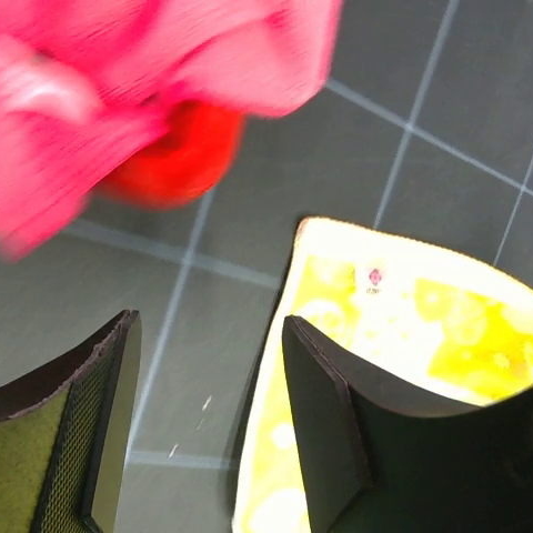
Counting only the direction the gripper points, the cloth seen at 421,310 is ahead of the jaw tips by 7.5 centimeters.
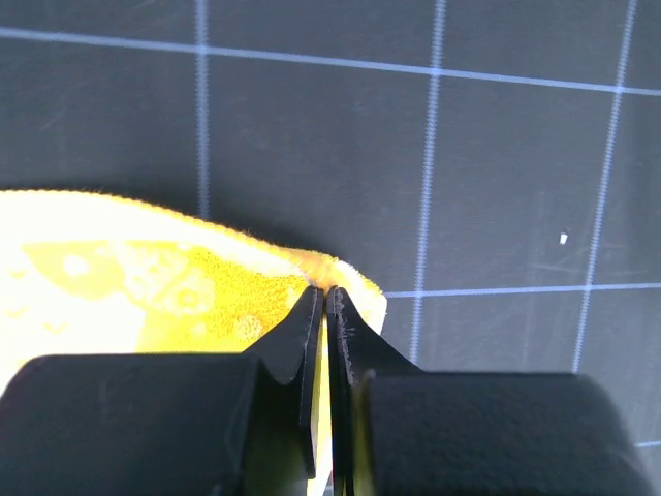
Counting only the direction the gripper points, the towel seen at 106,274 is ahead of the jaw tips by 1.6 centimeters.
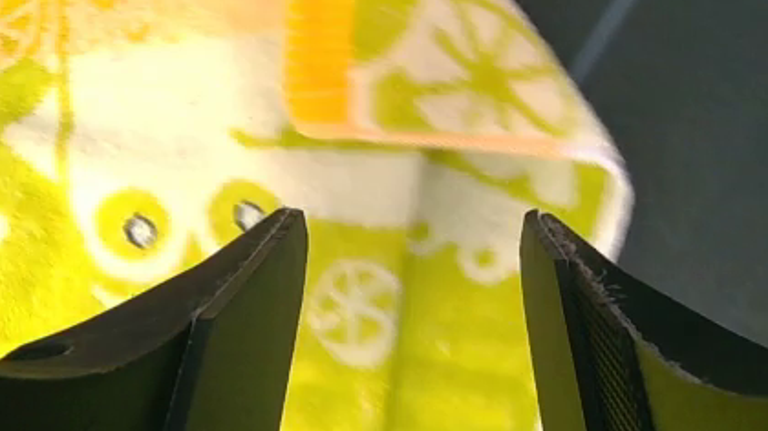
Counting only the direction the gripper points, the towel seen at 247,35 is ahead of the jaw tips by 8.0 centimeters.
